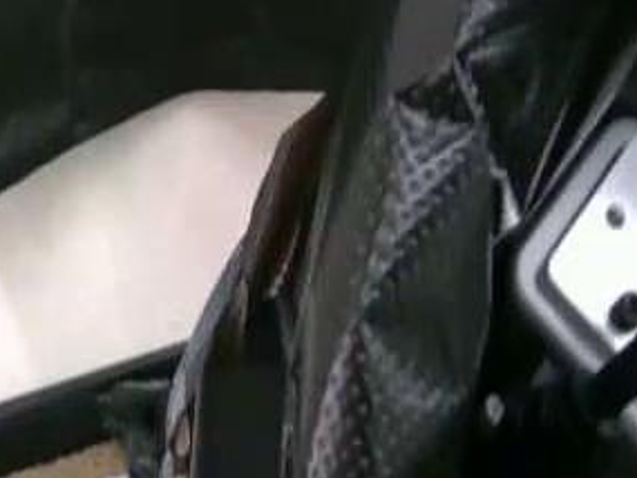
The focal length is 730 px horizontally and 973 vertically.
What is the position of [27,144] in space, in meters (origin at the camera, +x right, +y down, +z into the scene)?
(-0.168, -0.041, 0.405)

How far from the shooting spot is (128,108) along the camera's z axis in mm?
448

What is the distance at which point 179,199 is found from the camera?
1.675 feet

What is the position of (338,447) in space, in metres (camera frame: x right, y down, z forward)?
(0.002, 0.019, 0.086)

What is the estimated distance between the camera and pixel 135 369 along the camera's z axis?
1.790ft

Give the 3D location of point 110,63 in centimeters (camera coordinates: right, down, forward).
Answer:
(-12.4, -7.8, 42.7)

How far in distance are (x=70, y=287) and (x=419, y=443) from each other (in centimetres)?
45.3

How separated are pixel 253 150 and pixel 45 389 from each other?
0.679 feet

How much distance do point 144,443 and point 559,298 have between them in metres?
0.431

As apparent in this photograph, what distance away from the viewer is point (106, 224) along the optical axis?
1.615ft

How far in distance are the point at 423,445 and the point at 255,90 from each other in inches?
15.91

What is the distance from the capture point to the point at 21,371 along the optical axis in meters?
0.509

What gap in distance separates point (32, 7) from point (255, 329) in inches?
12.24

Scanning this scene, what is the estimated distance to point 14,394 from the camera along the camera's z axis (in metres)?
0.513

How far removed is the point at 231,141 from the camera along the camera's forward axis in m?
0.511

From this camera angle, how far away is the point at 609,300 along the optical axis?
0.147m

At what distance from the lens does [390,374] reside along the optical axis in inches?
3.40
